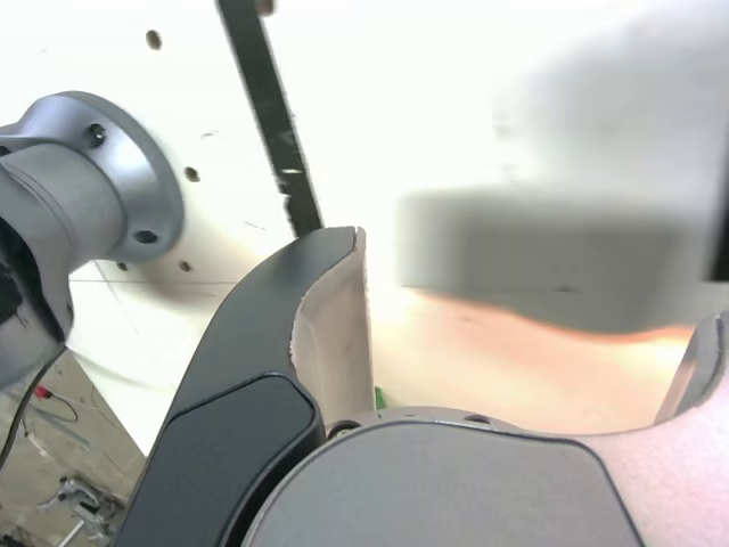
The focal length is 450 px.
Is point column 599, row 421 located more distant from the camera compared to point column 164, row 409?
=> No
Is point column 578, row 138 located more distant from the camera compared to point column 207, row 86?
=> No
Is point column 550, row 48 located more distant from the camera compared to point column 332, row 87?
=> No
In this picture, how far from the camera is point column 579, row 88 (cm)?
=> 16.3
Tell me how far it is between point column 578, row 138 and point column 332, row 87. In cm, please.
=> 10.4
Point column 599, row 421 to point column 579, row 88, how far (cm)?
=> 17.9
